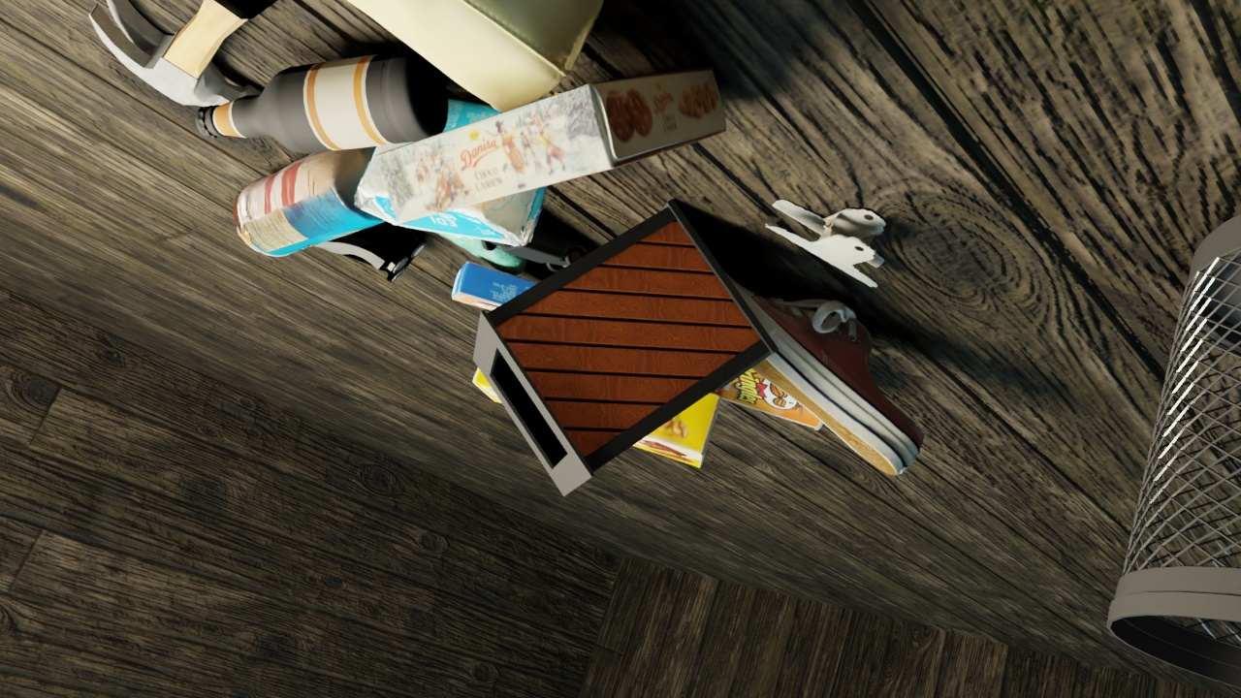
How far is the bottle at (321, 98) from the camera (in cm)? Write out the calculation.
Edges: (197, 122), (447, 90)
Physical span across the view ≈ 17.5 cm
Span in the image = √((447 - 197)² + (122 - 90)²) = 252 px
Focal length ≈ 890 px
Distance from the camera = focal length × physical span / span in the image = 890 × 17.5 / 252 = 61.8 cm
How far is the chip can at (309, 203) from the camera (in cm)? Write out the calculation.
Edges: (235, 209), (367, 165)
Physical span across the view ≈ 12.8 cm
Span in the image = √((367 - 235)² + (209 - 165)²) = 139 px
Distance from the camera = focal length × physical span / span in the image = 890 × 12.8 / 139 = 82.0 cm
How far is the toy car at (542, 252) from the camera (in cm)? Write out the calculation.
Edges: (485, 242), (595, 246)
Physical span across the view ≈ 9.7 cm
Span in the image = √((595 - 485)² + (246 - 242)²) = 110 px
Distance from the camera = focal length × physical span / span in the image = 890 × 9.7 / 110 = 78.5 cm
